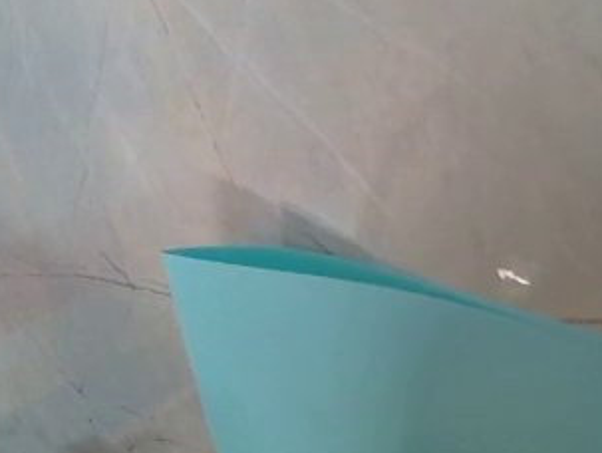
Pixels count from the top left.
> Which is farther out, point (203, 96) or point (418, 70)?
point (203, 96)
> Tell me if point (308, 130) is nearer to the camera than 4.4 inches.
Yes.
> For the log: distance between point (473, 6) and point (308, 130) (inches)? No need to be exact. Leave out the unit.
1
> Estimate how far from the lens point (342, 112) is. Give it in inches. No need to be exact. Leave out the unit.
3
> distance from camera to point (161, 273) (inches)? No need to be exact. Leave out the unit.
4
